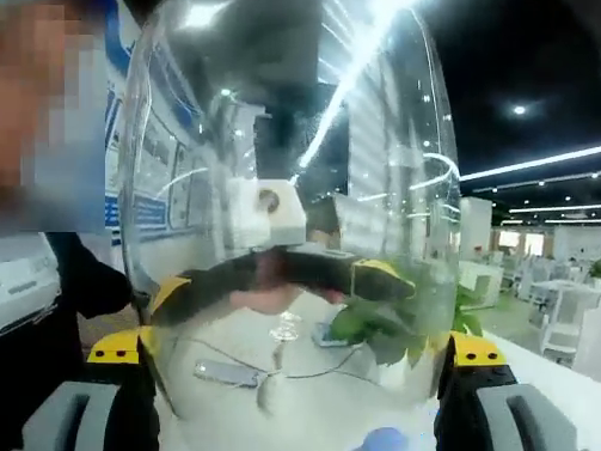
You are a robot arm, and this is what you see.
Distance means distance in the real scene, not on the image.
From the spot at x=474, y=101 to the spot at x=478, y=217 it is 11 feet.
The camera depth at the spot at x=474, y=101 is 7 feet.
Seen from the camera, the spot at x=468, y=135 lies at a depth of 9 feet.
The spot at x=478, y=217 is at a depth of 15 feet.
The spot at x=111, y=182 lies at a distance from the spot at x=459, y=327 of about 8 feet.
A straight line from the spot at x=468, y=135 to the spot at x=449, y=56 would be 5 feet long.
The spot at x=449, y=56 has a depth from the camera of 5 feet.
